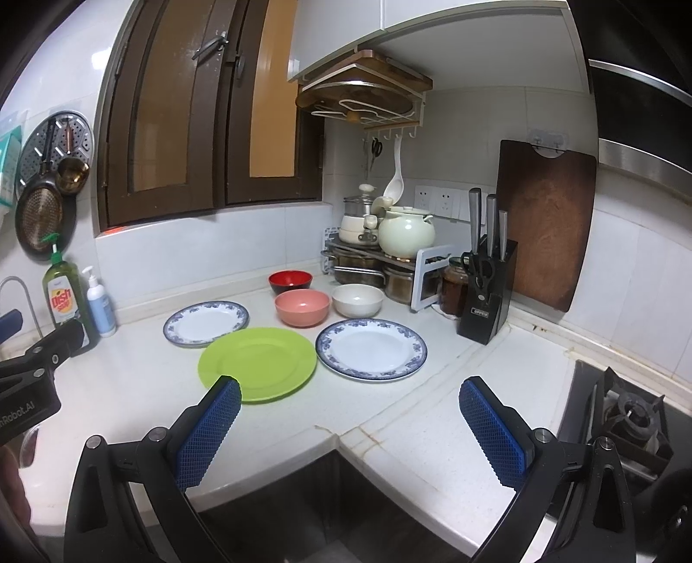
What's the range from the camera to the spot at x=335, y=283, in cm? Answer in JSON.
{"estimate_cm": 87.1}
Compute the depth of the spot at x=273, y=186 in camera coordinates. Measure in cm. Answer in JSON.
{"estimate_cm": 78.9}
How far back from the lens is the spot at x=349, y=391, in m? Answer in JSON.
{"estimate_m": 0.450}
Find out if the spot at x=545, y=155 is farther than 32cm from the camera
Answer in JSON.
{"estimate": true}
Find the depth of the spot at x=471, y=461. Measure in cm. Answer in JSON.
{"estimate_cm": 30.7}
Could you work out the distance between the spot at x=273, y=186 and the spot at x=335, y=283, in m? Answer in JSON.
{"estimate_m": 0.380}
